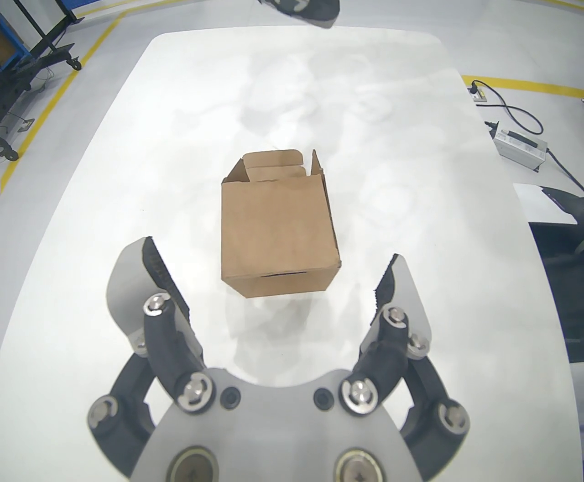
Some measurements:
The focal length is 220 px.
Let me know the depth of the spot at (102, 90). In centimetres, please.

146.3 cm.

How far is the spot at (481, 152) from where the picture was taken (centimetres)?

28.1 cm.

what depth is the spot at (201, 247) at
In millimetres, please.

245 mm.

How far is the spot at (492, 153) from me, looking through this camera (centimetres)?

28.0 cm.

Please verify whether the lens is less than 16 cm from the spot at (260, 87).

No.

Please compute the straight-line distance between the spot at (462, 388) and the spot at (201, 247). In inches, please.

11.2 in.

